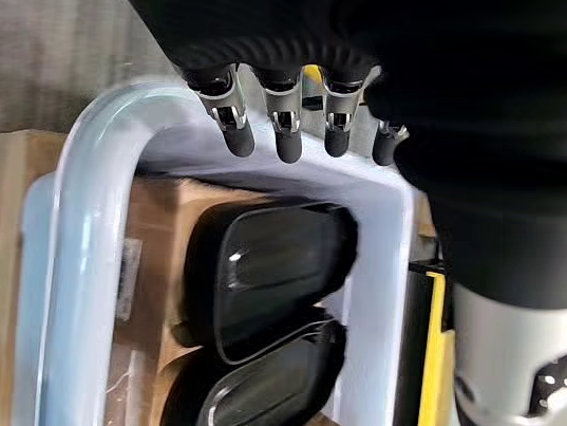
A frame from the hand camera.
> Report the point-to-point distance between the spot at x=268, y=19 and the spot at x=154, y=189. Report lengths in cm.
23.4 cm.
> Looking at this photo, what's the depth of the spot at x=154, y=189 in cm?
27.9 cm.
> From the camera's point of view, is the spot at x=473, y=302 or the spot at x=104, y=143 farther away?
The spot at x=104, y=143.
